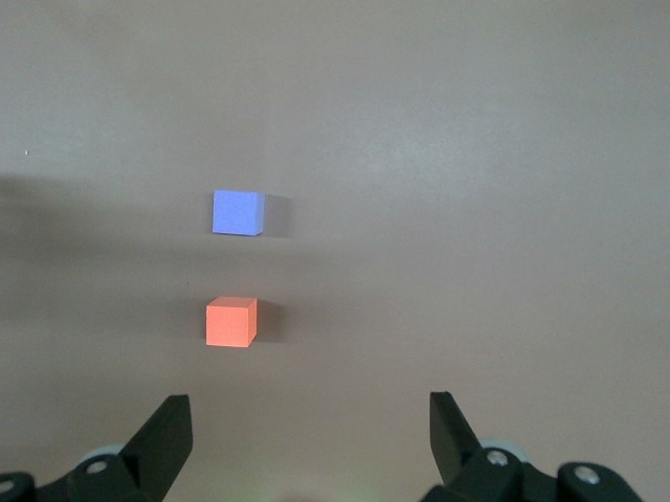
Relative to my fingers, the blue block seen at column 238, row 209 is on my left.
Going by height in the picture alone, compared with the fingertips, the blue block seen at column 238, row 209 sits higher.
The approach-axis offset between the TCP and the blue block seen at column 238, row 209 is 41.3 cm.
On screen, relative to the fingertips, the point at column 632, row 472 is lower.
